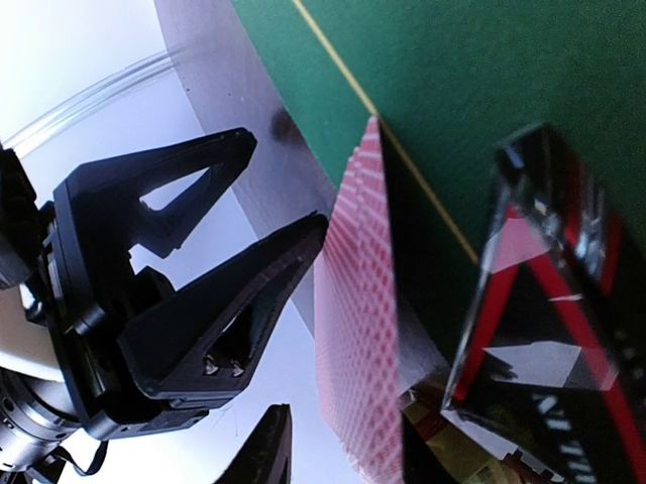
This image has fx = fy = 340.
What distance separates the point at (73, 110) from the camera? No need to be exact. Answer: About 424 mm from the camera.
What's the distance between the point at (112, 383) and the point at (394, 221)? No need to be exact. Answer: Estimated: 96 mm.
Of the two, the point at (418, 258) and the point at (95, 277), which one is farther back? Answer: The more distant is the point at (95, 277).
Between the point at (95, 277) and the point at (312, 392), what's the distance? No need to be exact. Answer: Close to 415 mm.
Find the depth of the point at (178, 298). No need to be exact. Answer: The camera is 91 mm from the point at (178, 298).
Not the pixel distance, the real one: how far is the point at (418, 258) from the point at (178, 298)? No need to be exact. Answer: Roughly 67 mm in a straight line.
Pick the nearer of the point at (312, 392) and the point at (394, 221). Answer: Pretty sure it's the point at (394, 221).
